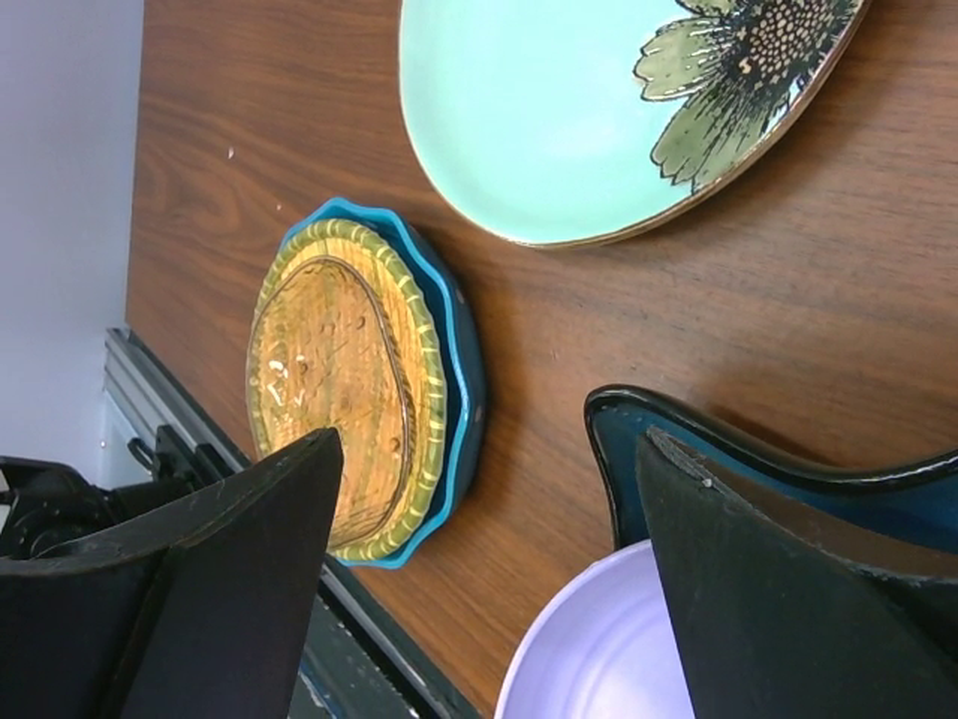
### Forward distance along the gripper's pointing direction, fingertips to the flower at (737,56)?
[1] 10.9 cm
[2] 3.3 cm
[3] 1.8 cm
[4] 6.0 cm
1

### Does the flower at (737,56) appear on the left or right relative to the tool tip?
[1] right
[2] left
1

